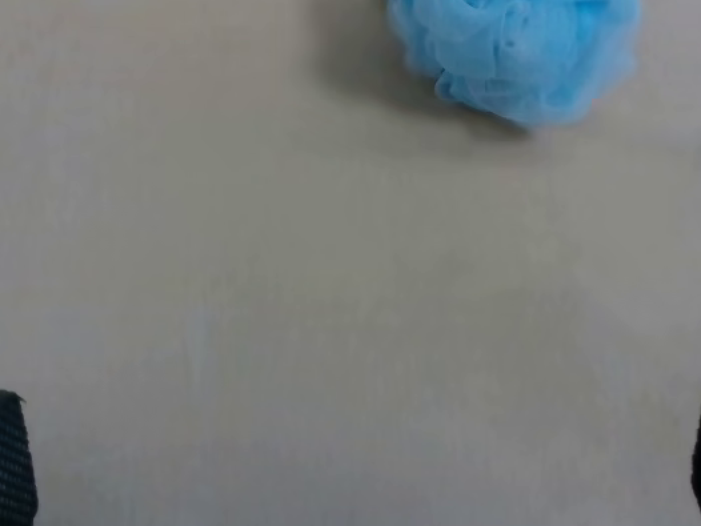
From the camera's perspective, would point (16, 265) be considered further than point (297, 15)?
No

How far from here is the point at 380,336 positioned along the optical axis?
39.8 cm

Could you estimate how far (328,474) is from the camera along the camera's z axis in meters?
0.361

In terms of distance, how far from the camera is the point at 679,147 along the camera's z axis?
1.529 ft

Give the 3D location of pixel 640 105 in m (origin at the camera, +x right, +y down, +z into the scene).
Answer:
(0.170, -0.092, 0.482)

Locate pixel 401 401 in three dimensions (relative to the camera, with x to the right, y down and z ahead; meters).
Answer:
(0.024, 0.065, 0.380)

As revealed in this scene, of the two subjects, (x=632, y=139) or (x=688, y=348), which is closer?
(x=688, y=348)

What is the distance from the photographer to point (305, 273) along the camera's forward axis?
41.5cm

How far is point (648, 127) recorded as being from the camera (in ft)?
1.552

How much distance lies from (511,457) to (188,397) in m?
0.149

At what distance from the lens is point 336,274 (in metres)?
0.415

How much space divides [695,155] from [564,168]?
75 mm

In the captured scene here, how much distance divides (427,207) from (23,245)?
0.212 metres

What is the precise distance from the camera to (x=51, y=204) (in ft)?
1.419

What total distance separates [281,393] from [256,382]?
0.044ft

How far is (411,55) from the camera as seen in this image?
1.505 feet

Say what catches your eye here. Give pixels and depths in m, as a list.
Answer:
- sponge [516,16]: 0.399 m
